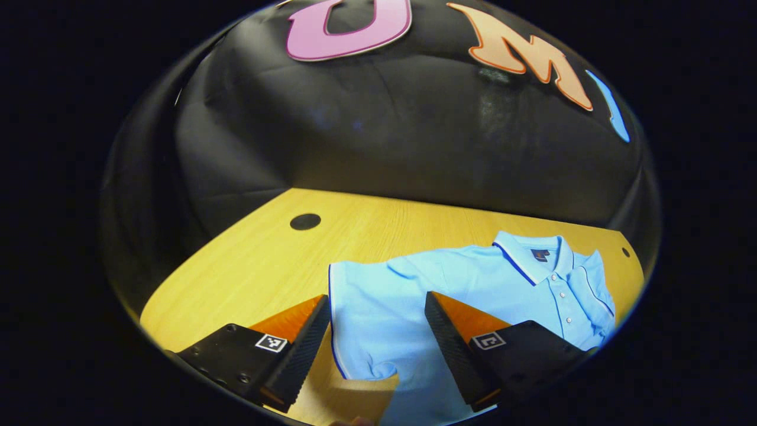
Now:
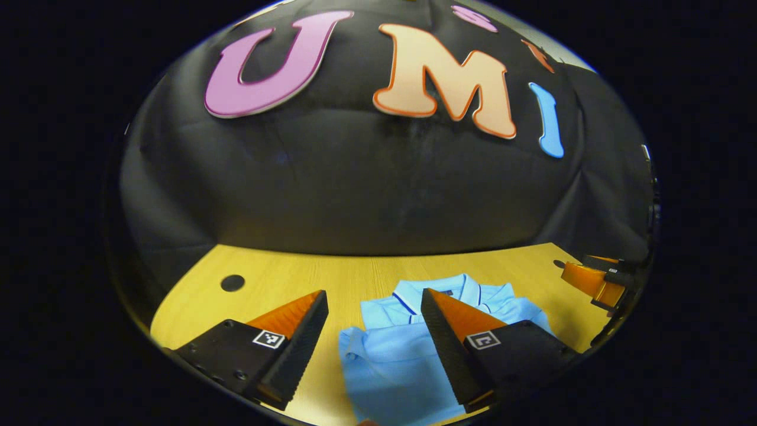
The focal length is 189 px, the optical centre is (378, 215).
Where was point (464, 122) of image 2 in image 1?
[550, 86]
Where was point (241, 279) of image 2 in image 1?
[317, 218]
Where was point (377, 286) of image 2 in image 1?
[473, 234]
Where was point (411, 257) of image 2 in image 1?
[502, 215]
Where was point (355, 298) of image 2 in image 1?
[451, 243]
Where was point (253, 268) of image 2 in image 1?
[331, 209]
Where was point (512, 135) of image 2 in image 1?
[590, 108]
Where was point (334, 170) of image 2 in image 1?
[437, 109]
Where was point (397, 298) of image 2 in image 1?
[499, 248]
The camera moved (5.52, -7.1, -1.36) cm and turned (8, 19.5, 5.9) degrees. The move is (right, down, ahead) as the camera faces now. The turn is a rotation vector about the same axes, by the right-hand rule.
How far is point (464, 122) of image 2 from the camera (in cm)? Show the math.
Match in image 1: (550, 86)
Lens distortion: too large to triangulate
Estimated depth ≈ 28.3 cm
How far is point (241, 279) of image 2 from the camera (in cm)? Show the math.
Match in image 1: (317, 218)
Lens distortion: too large to triangulate
Estimated depth ≈ 25.2 cm
